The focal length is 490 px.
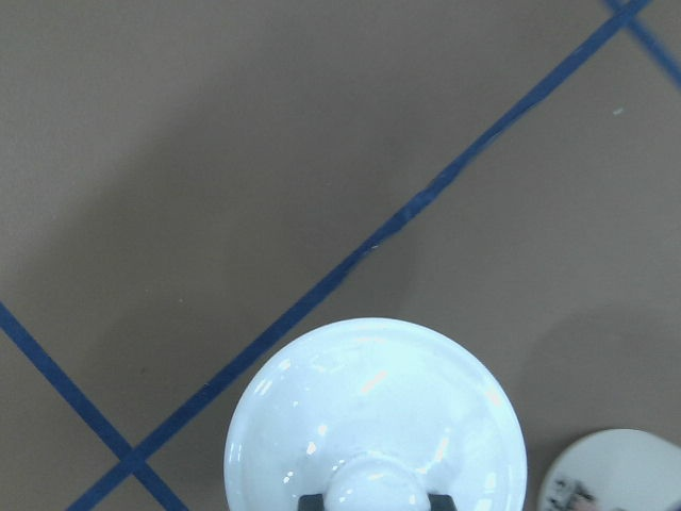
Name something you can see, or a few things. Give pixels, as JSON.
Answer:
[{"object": "lid", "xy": [372, 414]}]

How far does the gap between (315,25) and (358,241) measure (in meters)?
0.133

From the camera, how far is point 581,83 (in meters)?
0.302

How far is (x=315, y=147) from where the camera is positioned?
0.973 ft

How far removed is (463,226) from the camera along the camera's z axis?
0.298 metres

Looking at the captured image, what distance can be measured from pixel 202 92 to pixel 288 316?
0.471 ft

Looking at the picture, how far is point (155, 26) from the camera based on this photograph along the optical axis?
296 millimetres

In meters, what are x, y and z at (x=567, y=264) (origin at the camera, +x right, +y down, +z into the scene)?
(0.138, 0.004, 0.299)

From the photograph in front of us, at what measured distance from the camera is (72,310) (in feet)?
0.949

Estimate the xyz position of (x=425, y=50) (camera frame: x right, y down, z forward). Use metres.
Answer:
(0.051, -0.126, 0.300)

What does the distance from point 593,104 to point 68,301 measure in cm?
33.6

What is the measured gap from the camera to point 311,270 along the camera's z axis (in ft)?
0.966

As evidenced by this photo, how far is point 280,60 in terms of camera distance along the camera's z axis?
0.976 feet

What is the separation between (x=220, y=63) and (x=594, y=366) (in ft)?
0.951

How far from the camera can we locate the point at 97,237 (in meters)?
0.291
